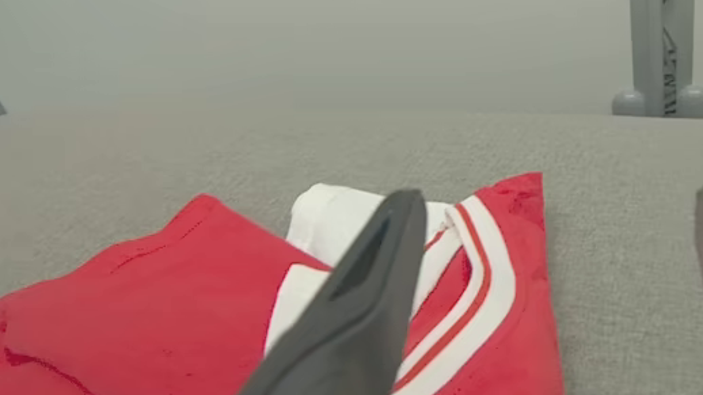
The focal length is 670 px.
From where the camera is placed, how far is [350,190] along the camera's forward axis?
394 millimetres

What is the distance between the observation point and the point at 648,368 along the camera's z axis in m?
0.25

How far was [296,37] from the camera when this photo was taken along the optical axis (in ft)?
2.85

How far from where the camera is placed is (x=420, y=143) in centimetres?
46.2

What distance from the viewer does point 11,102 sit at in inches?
46.05

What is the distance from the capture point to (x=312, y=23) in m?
0.85

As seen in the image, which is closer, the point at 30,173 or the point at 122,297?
the point at 122,297

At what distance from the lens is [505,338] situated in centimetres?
22.3

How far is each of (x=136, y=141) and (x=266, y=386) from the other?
52.2 cm

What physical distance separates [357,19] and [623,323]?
61.4 centimetres

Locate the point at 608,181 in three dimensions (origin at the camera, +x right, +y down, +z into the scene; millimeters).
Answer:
(144, -8, 365)

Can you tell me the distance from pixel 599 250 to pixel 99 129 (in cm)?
44.4

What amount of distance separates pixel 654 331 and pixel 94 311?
0.24m

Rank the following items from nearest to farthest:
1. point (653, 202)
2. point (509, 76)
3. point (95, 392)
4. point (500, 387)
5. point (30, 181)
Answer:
point (500, 387) → point (95, 392) → point (653, 202) → point (30, 181) → point (509, 76)

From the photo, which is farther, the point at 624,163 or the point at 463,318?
the point at 624,163

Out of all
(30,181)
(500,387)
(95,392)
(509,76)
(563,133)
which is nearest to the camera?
(500,387)

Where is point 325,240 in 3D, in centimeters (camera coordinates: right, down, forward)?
(-1.2, 2.1, 35.6)

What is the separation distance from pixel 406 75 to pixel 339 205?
0.48 m

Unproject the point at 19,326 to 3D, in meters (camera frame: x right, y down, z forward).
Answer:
(-0.138, 0.055, 0.344)

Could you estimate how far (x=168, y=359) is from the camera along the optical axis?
28.8 centimetres

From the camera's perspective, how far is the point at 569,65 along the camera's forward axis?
2.380 feet

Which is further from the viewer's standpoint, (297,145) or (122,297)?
(297,145)

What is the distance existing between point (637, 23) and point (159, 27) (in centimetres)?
61.2
